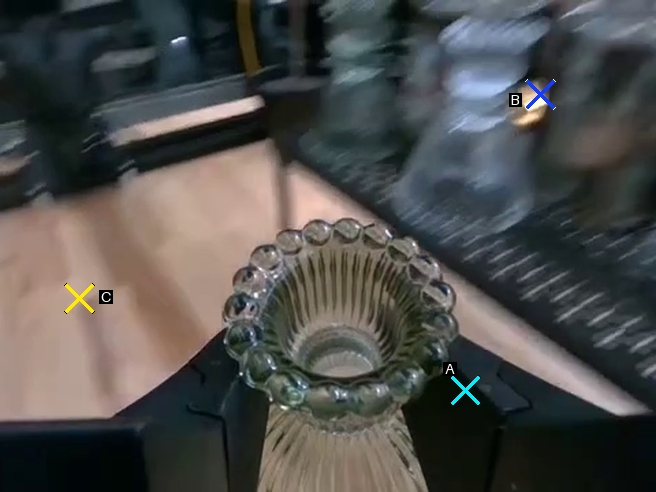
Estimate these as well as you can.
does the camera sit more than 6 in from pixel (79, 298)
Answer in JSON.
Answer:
{"estimate": true}
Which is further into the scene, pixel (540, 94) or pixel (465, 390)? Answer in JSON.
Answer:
{"estimate": "pixel (540, 94)"}
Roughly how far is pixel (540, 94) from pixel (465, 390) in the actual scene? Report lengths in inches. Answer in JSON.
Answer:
{"estimate_in": 8.0}
